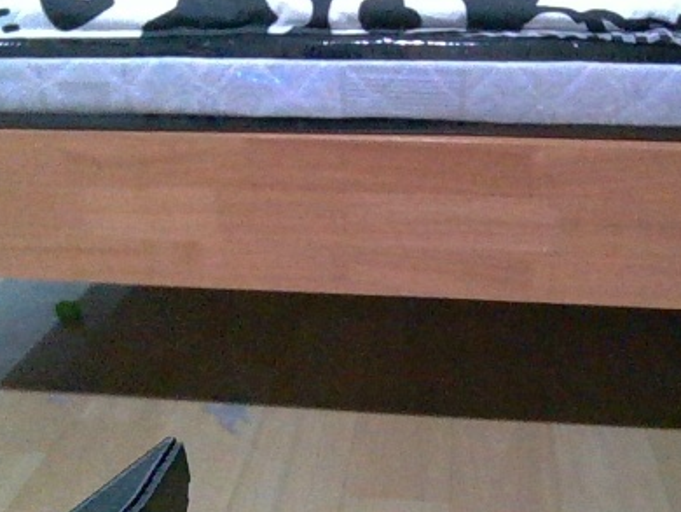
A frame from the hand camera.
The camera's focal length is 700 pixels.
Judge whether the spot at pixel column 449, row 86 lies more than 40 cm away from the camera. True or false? True
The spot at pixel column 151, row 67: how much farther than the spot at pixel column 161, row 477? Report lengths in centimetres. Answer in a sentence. The offset in depth of the spot at pixel column 151, row 67 relative to the spot at pixel column 161, row 477 is 60.3 cm.
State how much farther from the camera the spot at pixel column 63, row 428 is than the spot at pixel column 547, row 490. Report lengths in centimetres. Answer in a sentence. Behind the spot at pixel column 547, row 490, at a greater camera distance, sits the spot at pixel column 63, row 428, by 15.8 cm.
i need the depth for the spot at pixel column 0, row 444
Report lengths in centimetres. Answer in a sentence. The spot at pixel column 0, row 444 has a depth from the camera of 92.9 cm.
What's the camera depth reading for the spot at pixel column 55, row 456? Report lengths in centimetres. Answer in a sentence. The estimated depth of the spot at pixel column 55, row 456 from the camera is 90.1 cm.
